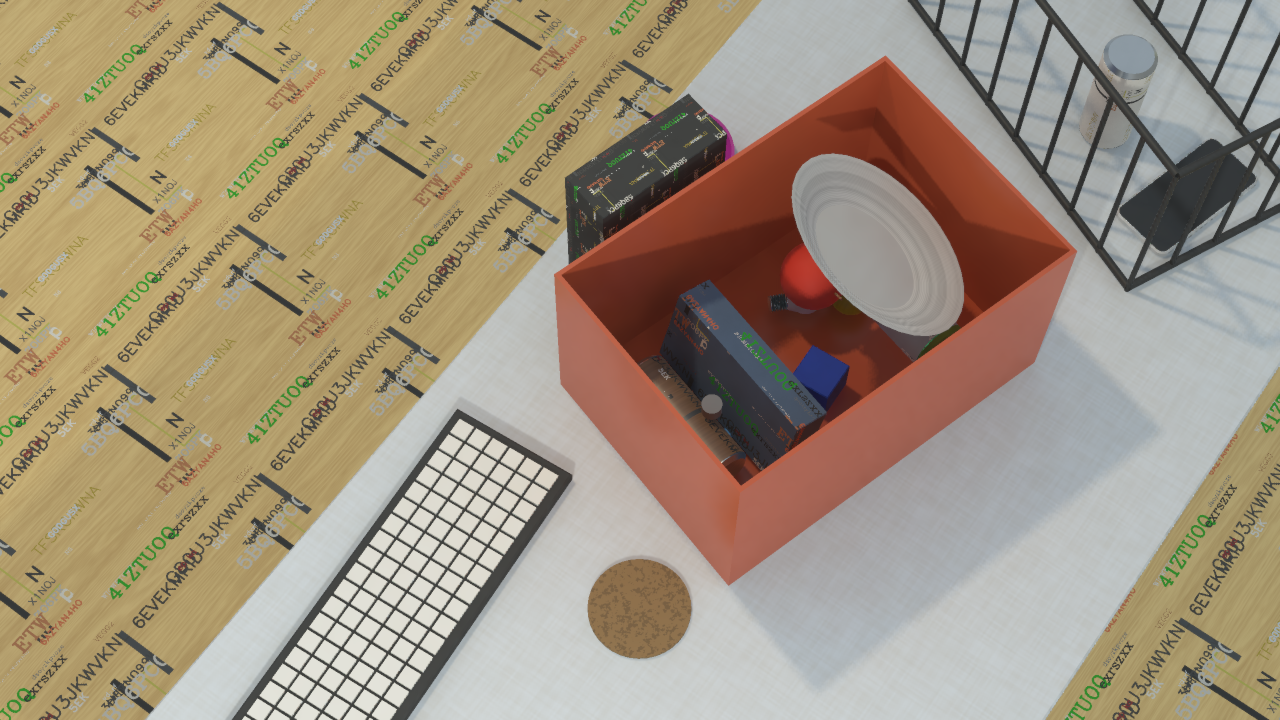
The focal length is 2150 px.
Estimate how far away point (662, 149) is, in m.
1.945
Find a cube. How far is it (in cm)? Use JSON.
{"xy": [822, 376], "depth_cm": 203.5}
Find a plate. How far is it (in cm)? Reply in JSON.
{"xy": [877, 244], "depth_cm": 196.5}
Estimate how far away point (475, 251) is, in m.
2.847
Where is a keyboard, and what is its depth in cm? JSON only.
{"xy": [413, 581], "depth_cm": 197.2}
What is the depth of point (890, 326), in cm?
187.0
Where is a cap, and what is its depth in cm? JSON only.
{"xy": [711, 407], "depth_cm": 199.1}
